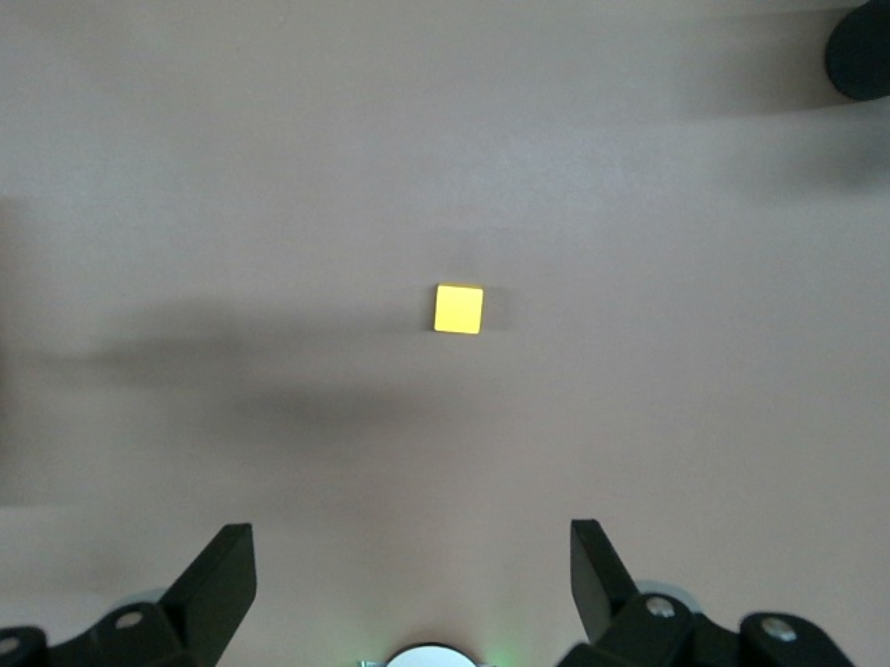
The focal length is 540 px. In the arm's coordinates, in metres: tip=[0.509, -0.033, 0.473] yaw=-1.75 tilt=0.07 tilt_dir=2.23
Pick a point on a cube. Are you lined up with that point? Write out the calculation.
Cube: at (460, 309)
Where the gripper would land: (453, 324)
Error right in the picture ≈ 0.008 m
Error up in the picture ≈ 0.017 m
Picture right, in the arm's axes = (cos(yaw), sin(yaw)) = (cos(-1.75), sin(-1.75)) = (-0.178, -0.984)
Picture up, in the arm's axes = (-sin(yaw), cos(yaw)) = (0.984, -0.178)
Move = error right × picture right + error up × picture up = 0.008 × (-0.178, -0.984) + 0.017 × (0.984, -0.178) = (0.015, -0.011) m
Goal = tip + move = (0.509, -0.033) + (0.015, -0.011) = (0.524, -0.044) m
Distance to move = √(0.015² + (-0.011)²) = 0.019 m
Lined up (within 0.02 m)? 0.019 < 0.02, so yes
